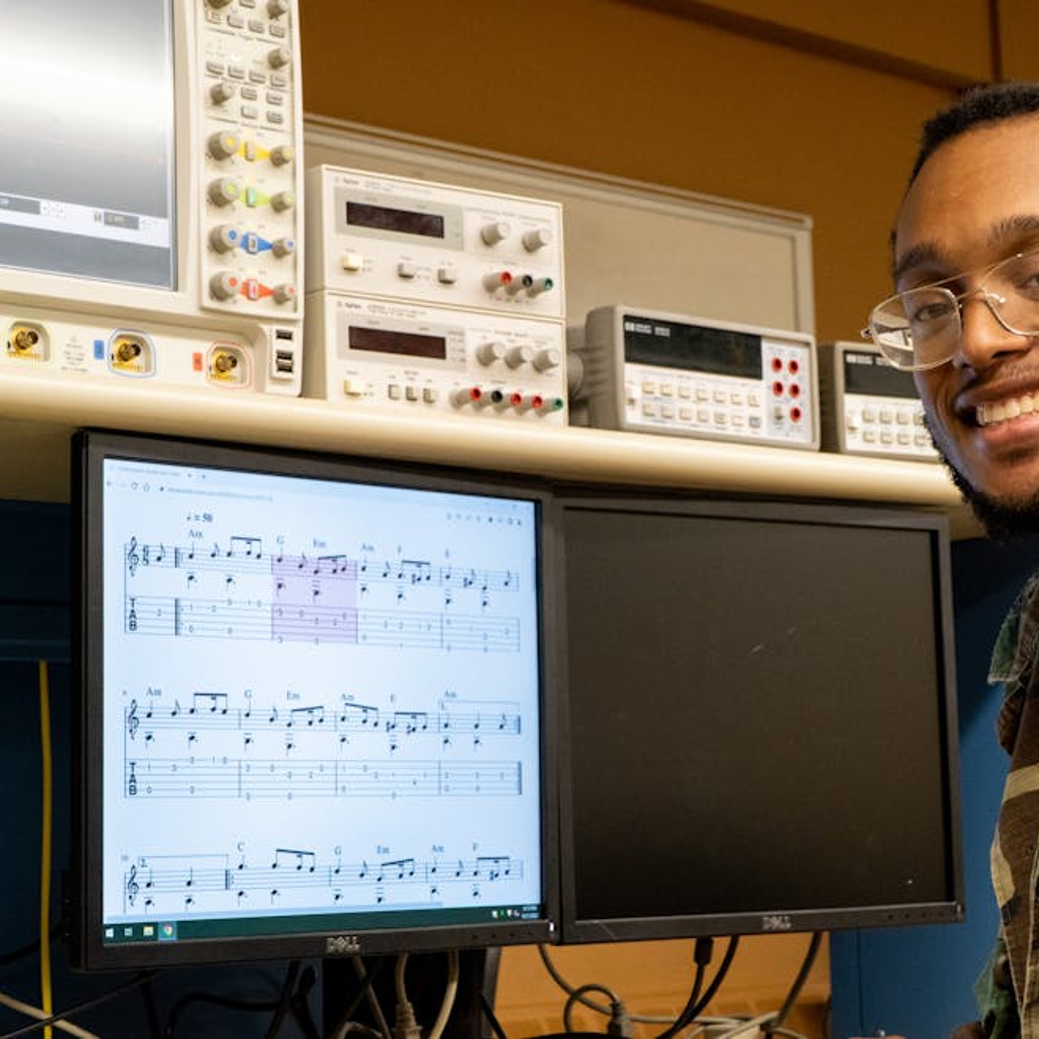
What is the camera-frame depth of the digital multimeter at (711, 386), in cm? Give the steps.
Edges: (570, 363), (817, 388)
Real size across the line of sight ≈ 21.1 cm
Size in the image = √((817 − 570)² + (388 − 363)²) = 248 px
Focal length ≈ 1940 px
Distance from the camera = focal length × real size ÷ size in the image = 1940 × 21.1 ÷ 248 = 165.1 cm
